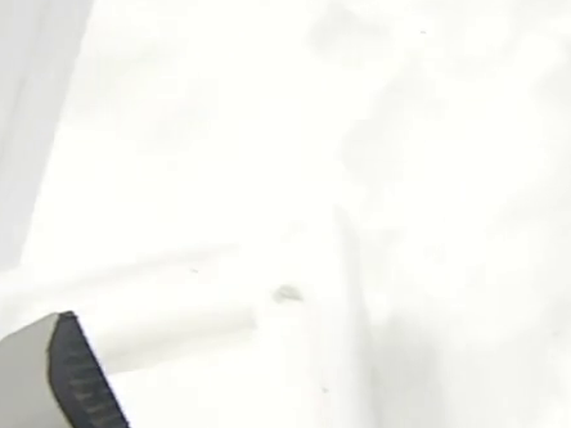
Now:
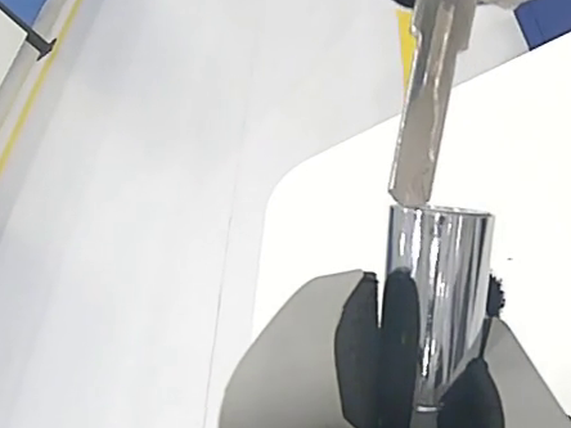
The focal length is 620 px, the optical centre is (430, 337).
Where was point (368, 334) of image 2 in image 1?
moved
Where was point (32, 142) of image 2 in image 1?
out of view
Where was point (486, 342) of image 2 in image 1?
moved
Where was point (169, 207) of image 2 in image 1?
out of view
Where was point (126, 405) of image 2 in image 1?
out of view
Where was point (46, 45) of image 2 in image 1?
out of view
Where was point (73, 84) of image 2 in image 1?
out of view
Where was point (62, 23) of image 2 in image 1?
out of view
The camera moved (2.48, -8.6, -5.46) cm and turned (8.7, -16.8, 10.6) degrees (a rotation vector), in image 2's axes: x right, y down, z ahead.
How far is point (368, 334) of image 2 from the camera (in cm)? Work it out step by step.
In image 1: it moved, so can't triangulate
Depth by eye ≈ 11.6 cm
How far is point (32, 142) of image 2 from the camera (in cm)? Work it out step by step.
In image 1: out of view, so can't triangulate
Depth by eye ≈ 309.7 cm
